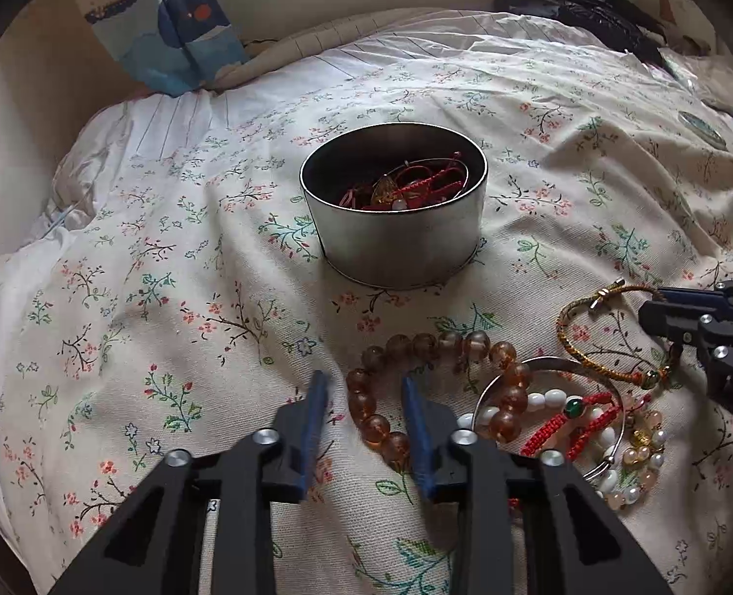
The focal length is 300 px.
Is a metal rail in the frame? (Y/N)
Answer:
N
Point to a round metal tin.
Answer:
(402, 241)
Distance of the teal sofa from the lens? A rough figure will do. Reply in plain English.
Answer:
I can't spot any teal sofa.
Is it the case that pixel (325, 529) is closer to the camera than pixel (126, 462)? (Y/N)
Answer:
Y
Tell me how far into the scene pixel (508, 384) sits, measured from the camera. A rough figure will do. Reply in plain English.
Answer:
The depth of pixel (508, 384) is 11 cm.
